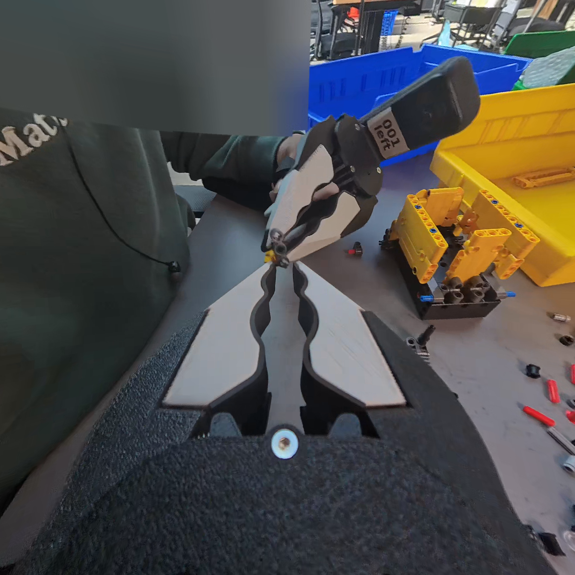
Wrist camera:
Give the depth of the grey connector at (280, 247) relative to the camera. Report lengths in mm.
~156 mm
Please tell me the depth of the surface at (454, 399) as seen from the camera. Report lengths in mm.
~65 mm
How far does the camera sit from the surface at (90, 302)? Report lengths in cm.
~18.6 cm
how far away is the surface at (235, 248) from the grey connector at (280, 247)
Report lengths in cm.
~15.3 cm
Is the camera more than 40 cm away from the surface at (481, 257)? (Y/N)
N
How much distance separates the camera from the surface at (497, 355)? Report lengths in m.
~0.196 m
